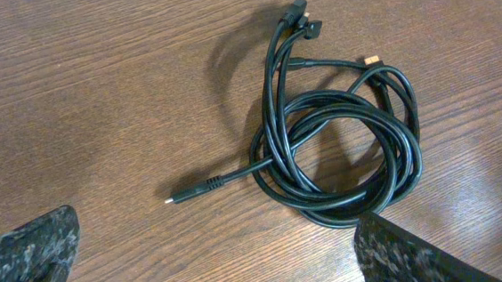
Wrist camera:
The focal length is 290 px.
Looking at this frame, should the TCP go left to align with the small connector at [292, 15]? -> No.
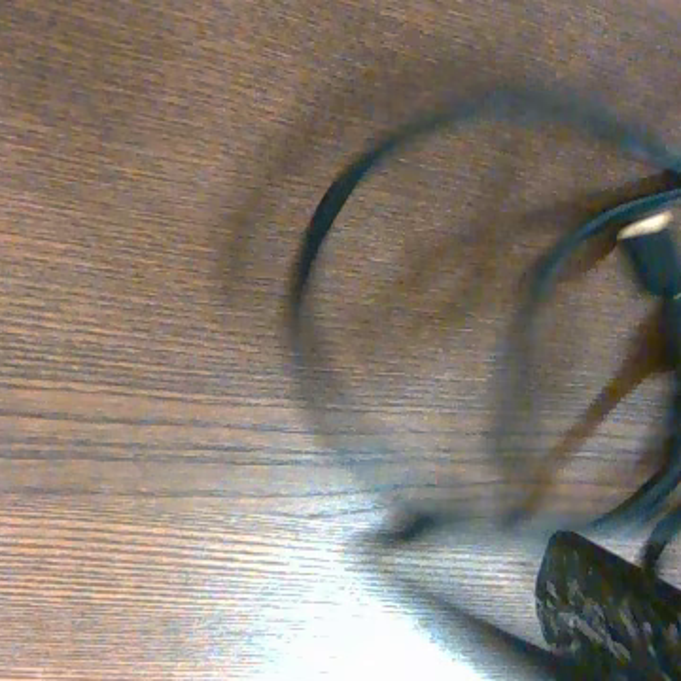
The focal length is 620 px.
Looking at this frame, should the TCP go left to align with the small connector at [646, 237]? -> No.
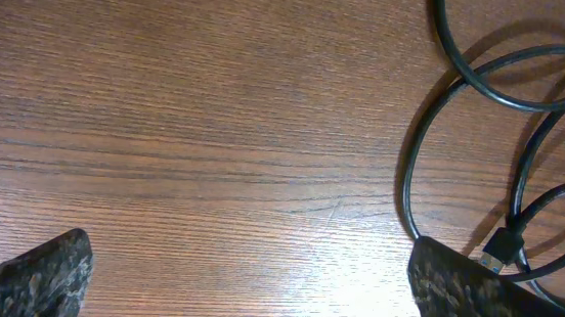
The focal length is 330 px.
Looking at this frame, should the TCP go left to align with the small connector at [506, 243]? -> No.
